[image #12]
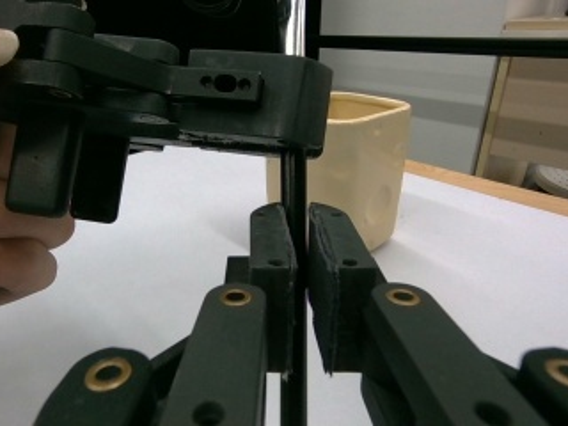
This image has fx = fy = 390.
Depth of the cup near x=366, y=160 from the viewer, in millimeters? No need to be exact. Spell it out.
two hundred forty-six millimetres
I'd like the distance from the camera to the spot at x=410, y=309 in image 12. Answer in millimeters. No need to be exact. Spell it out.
sixty-seven millimetres
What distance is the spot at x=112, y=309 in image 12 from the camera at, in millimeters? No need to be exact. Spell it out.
two hundred forty-five millimetres
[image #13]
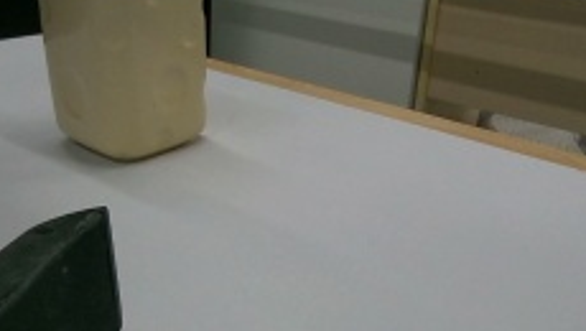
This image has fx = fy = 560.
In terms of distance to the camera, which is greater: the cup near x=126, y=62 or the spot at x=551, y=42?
the spot at x=551, y=42
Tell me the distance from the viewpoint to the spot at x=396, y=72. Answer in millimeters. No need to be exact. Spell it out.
one thousand five hundred seventy-three millimetres
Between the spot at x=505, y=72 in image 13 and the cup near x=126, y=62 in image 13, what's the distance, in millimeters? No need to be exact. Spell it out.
one thousand two hundred eighty-six millimetres
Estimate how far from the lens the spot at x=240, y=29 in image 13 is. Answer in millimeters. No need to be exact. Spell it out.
one thousand eight hundred fifty-one millimetres
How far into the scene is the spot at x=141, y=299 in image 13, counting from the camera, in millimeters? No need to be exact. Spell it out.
two hundred thirty-nine millimetres
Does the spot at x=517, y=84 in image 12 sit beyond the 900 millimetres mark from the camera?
yes
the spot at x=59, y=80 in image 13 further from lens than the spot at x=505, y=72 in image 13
no
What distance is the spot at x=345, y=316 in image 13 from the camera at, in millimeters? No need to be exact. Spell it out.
two hundred thirty-two millimetres
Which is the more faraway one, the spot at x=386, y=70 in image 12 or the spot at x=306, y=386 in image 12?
the spot at x=386, y=70 in image 12
